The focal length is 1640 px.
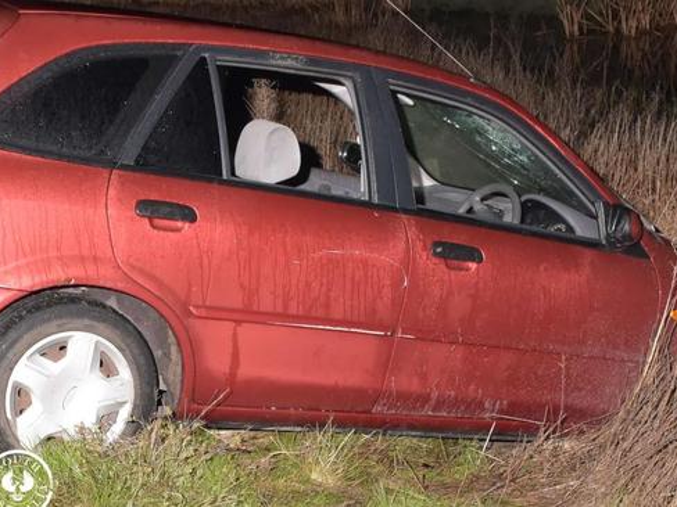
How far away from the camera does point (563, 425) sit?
635cm

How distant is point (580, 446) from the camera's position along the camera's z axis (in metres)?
5.93

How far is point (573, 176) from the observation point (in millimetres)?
6357

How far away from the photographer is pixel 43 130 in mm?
5276

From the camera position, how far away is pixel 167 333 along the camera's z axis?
18.0ft

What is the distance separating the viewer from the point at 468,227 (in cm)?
598

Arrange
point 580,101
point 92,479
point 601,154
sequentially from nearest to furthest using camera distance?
point 92,479 < point 601,154 < point 580,101

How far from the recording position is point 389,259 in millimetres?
5755

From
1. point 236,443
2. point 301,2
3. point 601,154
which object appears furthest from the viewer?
point 301,2

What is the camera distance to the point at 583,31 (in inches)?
948

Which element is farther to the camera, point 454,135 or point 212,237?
point 454,135

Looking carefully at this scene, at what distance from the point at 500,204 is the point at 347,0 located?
1657 cm

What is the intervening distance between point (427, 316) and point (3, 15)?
1810 mm

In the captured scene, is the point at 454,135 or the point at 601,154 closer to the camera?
the point at 454,135

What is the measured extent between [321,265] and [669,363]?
1.32 m

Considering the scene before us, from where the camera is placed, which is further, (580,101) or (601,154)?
(580,101)

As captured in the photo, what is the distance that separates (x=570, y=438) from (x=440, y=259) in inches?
34.7

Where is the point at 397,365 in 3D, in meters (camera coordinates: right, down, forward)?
(0.21, 0.40, 5.86)

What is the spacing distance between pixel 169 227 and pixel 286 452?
0.90m

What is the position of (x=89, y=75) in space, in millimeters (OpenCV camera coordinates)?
(-821, -588, 5398)

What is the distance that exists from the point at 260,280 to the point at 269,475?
0.70 m

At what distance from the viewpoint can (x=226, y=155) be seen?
5576mm

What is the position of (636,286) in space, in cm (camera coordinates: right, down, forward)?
(115, 13, 632)
